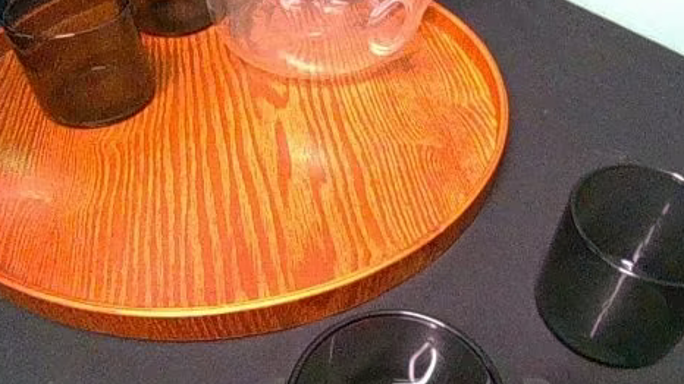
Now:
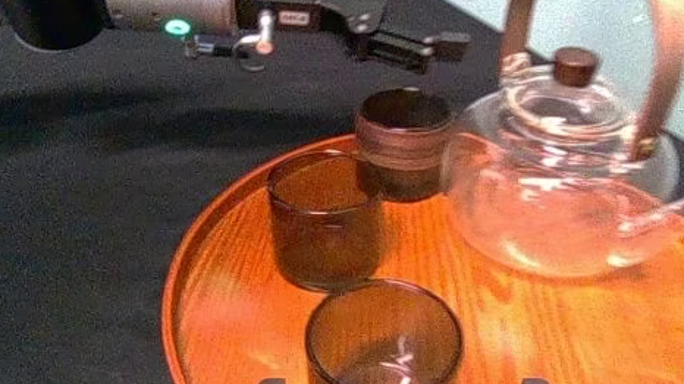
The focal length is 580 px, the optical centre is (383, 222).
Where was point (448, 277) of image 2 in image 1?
[226, 95]
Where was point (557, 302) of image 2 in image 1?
[331, 99]
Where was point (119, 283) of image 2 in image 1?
out of view
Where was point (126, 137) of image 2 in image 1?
out of view
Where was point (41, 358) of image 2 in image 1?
out of view
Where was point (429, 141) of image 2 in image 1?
out of view
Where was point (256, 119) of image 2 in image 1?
out of view
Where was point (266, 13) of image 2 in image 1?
out of view
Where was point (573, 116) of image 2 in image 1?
out of view
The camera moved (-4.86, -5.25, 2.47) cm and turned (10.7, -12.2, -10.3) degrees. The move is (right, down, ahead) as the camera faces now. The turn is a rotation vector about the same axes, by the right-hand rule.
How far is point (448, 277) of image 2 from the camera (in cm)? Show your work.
In image 1: (226, 95)
Lens distortion: small
With the camera's turn undone = (226, 95) rotated by (-10.7, 12.2, 10.3) degrees = (369, 194)
Shift in y = 194 - 277 = -83 px
Pixels from centre = 194 - 222 = -28 px
Depth = (focal length · move down - pixels from centre · move ahead) / shift = (580 · (-5.25) - (-28) · 2.47) / (-83) = (-3045 - (-69.16)) / (-83) = -2975.84 / (-83) = 35.9 cm
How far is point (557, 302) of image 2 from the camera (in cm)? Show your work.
In image 1: (331, 99)
Lens distortion: small
With the camera's turn undone = (331, 99) rotated by (-10.7, 12.2, 10.3) degrees = (467, 212)
Shift in x = 467 - 557 = -90 px
Pixels from centre = 467 - 383 = 84 px
Depth = (focal length · move right - pixels from centre · move ahead) / shift = (580 · (-4.86) - 84 · 2.47) / (-90) = (-2818.8 - 207.48) / (-90) = -3026.28 / (-90) = 33.6 cm
